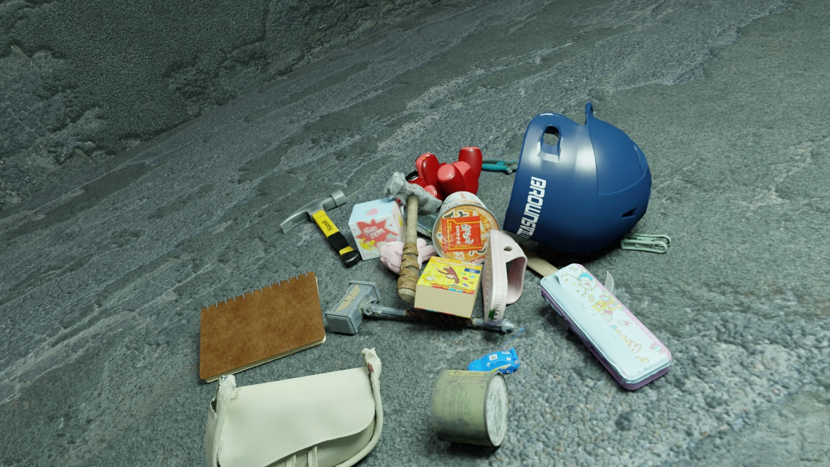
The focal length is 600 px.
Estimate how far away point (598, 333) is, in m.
0.808
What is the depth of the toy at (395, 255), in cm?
113.8
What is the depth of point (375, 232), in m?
1.168
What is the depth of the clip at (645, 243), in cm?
98.0
